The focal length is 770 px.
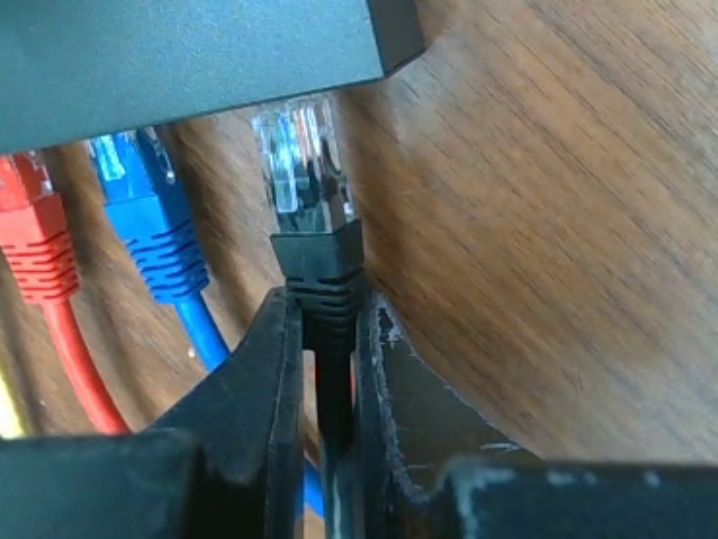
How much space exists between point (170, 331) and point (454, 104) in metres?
0.083

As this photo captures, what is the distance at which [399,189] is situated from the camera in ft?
0.463

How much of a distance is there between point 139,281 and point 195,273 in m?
0.021

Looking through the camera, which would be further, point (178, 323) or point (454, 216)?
point (178, 323)

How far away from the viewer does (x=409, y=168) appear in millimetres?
139

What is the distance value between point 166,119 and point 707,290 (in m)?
0.095

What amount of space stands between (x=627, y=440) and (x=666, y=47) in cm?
7.4

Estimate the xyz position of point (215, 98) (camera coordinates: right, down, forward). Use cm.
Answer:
(-2.2, -2.7, 11.7)

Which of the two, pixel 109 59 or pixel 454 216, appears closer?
pixel 109 59

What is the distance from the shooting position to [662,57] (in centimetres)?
11.8

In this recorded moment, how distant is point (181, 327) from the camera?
171 mm

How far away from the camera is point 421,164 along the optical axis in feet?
0.452

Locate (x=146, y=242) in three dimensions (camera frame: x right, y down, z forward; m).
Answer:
(-0.042, -0.005, 0.150)

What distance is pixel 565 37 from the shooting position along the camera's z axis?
4.78 inches

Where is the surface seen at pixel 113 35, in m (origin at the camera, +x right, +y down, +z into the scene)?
(-0.039, -0.037, 0.118)

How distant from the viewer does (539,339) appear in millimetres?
145

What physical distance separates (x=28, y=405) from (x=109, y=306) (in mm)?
45

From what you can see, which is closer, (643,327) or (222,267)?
(643,327)

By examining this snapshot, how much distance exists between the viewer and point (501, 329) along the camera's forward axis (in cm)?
14.7

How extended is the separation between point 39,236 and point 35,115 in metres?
0.035

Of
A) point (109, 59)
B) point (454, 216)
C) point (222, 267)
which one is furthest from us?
point (222, 267)

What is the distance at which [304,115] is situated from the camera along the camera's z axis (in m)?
0.120

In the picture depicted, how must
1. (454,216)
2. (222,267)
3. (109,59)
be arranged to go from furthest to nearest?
(222,267) > (454,216) > (109,59)
